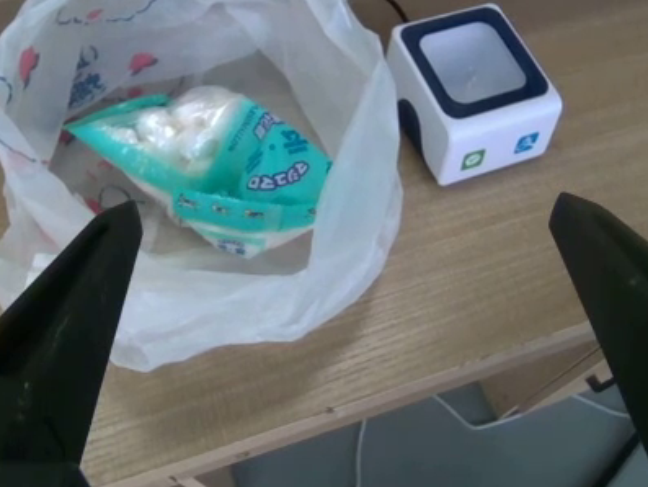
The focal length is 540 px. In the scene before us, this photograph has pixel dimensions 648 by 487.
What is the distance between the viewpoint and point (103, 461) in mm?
293

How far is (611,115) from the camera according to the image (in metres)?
0.45

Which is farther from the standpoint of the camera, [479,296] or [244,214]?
[479,296]

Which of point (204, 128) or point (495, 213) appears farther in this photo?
point (495, 213)

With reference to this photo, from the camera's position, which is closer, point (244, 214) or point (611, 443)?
point (244, 214)

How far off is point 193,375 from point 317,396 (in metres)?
0.08

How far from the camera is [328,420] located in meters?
0.32

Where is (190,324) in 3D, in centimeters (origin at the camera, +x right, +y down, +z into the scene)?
(-6.2, 3.8, 24.6)

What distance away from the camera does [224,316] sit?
0.822 feet

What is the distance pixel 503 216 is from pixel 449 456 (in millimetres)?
742

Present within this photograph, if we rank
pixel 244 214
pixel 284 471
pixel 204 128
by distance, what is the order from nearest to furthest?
pixel 244 214 < pixel 204 128 < pixel 284 471

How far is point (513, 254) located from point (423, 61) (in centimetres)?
14.9

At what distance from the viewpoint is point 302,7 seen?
37.1 cm

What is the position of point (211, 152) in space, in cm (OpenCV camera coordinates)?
(-7.2, -5.8, 34.0)

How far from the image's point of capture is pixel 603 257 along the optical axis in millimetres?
104

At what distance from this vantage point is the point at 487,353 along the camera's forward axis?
33.9cm

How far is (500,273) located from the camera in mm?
367

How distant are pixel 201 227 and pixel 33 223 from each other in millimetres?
95

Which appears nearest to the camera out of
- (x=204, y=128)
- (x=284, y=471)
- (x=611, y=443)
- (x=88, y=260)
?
(x=88, y=260)

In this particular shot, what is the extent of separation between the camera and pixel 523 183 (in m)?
0.41

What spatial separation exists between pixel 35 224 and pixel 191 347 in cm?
12.5

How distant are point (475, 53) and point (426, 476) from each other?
0.81 metres

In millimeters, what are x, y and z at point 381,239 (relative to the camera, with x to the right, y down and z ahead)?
(32, -2, 302)
